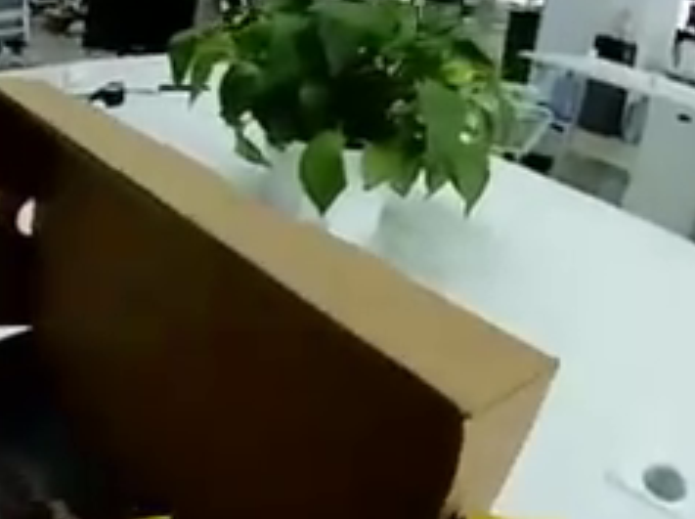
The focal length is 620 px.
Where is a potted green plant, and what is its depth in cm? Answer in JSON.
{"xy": [370, 80], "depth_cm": 57.4}
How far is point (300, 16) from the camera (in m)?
0.550
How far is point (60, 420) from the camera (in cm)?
35.1
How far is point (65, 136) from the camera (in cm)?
20.8
